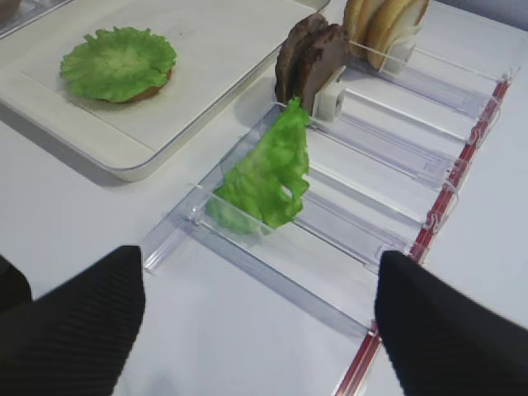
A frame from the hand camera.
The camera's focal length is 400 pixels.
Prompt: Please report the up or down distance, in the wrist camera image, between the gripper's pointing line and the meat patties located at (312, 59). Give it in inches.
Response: up by 1.7

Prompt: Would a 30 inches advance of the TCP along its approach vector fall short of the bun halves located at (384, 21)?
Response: no

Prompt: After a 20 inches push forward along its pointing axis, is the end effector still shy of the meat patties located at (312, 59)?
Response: no

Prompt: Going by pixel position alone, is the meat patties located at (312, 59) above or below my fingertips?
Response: above

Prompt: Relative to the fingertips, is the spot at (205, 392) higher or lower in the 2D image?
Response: lower

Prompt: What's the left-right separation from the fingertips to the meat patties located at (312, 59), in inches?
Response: right by 1.6

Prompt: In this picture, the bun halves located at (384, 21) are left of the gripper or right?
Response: right

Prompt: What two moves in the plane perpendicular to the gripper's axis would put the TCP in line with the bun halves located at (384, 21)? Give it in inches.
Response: right by 4.5, up by 2.8

